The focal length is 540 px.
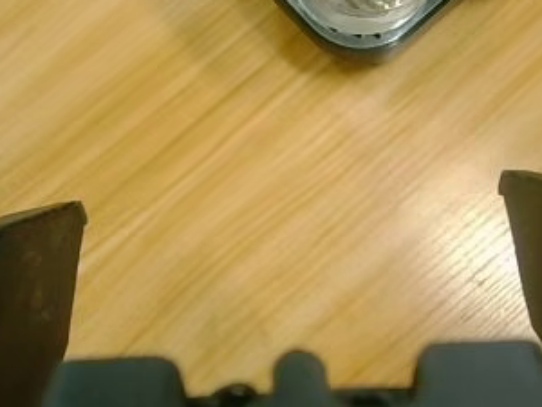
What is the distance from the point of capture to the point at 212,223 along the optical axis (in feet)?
0.833

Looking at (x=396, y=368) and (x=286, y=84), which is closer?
(x=396, y=368)

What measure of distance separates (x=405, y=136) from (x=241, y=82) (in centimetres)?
8.5

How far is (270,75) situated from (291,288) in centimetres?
10.6

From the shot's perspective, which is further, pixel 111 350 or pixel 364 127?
pixel 364 127

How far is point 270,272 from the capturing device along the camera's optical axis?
248mm

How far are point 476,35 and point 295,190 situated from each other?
0.121m

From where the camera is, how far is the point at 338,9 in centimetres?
23.2

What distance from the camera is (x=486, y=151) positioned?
10.23 inches

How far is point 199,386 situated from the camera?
0.779 ft

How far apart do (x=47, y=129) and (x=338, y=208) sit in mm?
146

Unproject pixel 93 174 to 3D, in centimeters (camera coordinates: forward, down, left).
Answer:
(26.1, -1.4, 8.5)

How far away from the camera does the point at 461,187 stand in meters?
0.256

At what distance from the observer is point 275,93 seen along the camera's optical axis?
268 millimetres

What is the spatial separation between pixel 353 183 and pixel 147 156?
0.328ft

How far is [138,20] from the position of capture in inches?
10.95

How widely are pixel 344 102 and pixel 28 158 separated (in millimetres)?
155

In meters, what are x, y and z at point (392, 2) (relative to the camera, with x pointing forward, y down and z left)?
(0.226, -0.082, -0.050)

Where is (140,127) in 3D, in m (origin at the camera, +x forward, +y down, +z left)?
(0.265, -0.037, 0.063)

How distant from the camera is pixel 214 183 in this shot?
0.848 feet
